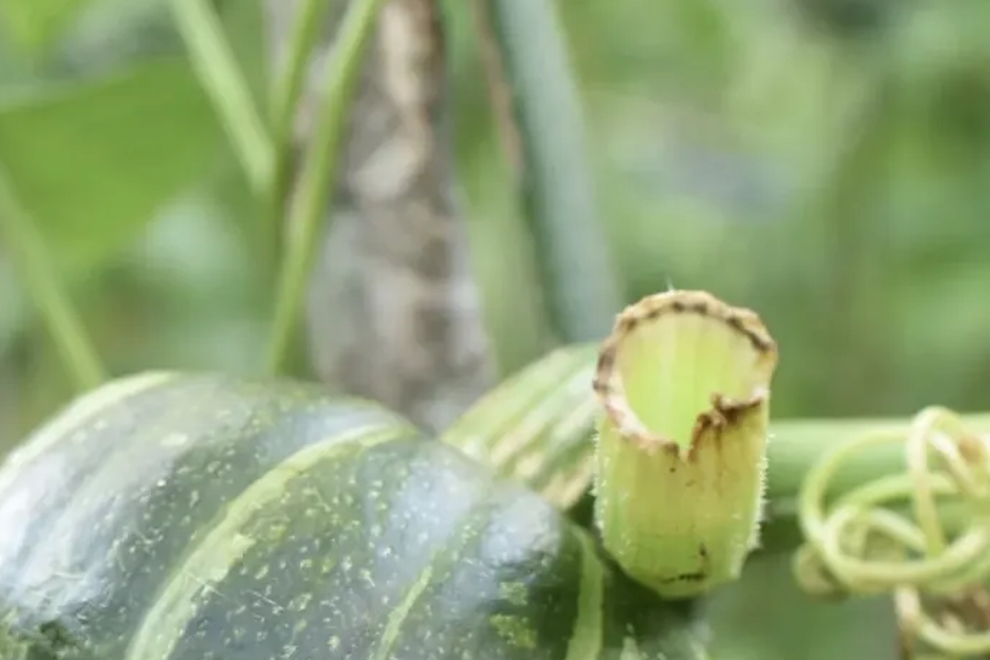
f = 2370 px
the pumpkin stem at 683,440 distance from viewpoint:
31 cm.
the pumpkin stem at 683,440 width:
2 cm.
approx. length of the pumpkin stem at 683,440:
4 cm.
